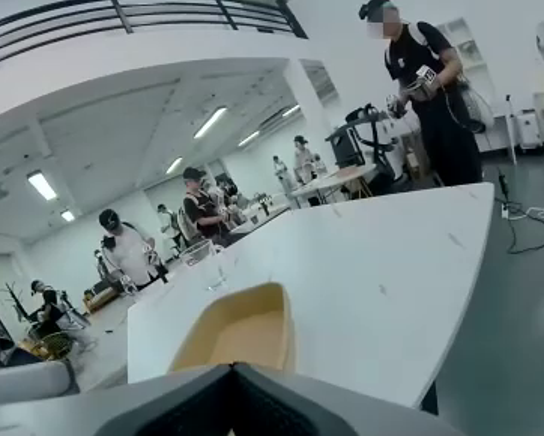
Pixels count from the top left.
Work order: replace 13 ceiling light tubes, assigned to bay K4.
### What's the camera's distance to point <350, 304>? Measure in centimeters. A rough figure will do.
26

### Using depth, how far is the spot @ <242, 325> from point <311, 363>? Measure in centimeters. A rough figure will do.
12

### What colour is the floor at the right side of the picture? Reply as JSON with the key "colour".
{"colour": "grey"}

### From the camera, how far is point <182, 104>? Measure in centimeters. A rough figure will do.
338

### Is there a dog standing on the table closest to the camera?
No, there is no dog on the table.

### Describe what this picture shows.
A tilted wide-angle view of a bright indoor workspace shows a tan tray on a white table near the gripper, with several people wearing caps and working around other tables behind it.

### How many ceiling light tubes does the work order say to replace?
The work order says to replace 13 ceiling light tubes.

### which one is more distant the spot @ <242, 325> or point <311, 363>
spot @ <242, 325>

